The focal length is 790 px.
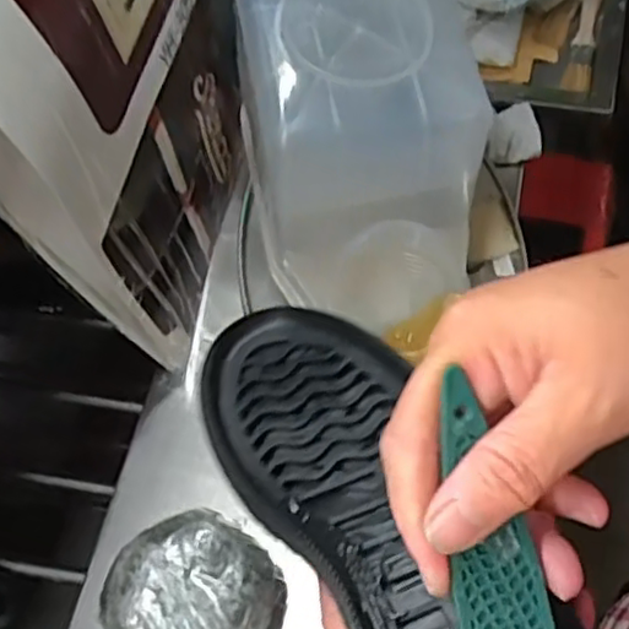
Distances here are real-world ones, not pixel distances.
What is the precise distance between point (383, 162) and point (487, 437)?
0.933 ft

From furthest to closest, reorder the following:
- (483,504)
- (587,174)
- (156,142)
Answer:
(587,174), (156,142), (483,504)

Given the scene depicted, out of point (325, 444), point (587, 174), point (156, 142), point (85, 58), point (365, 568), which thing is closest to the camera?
point (365, 568)

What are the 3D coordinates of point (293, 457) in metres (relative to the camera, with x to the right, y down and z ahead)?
(-0.008, 0.062, 0.344)

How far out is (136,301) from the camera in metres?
0.516

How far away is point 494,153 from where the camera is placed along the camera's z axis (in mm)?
628

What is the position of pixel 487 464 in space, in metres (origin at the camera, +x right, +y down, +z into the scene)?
(0.046, 0.040, 0.208)

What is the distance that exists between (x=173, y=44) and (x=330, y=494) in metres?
0.322

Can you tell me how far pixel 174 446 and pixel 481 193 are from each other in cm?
29.7

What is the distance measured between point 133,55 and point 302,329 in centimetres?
19.9

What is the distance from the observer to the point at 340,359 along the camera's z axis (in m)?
0.373

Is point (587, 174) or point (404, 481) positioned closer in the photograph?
point (404, 481)

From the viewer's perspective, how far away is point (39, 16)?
38.9 cm

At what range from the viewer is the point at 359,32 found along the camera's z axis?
0.467 metres

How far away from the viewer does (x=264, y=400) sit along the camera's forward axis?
37.0 centimetres

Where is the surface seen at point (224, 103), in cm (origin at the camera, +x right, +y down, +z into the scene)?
(-6.6, -16.0, 62.2)

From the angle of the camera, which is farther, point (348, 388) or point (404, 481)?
point (348, 388)

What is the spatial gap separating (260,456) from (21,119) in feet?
0.615

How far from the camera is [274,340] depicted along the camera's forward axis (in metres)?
0.391

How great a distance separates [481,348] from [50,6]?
0.291 meters

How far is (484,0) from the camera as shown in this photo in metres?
0.642

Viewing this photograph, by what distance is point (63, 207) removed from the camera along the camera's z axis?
42.5 cm

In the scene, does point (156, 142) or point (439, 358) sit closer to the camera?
point (439, 358)
